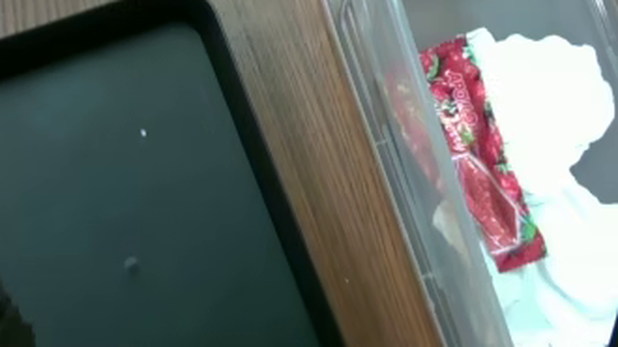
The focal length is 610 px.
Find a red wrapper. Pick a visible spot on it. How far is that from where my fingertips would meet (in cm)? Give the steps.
Where the fingertips would meet: at (315, 327), depth ~ 9.5 cm
Red wrapper: at (493, 192), depth ~ 34.5 cm
Forward = object depth - fingertip depth = 34.5 - 9.5 = 25.0 cm
Right of the fingertips ~ 9.9 cm
Down from the fingertips ~ 1.2 cm
Total distance = sqrt(forward**2 + right**2 + down**2) = sqrt(25.0**2 + 9.9**2 + 1.2**2) = 26.9 cm
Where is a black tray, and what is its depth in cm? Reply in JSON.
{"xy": [77, 179], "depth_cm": 34.8}
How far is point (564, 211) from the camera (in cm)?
36.4
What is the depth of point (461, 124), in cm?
35.9
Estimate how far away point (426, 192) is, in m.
0.358
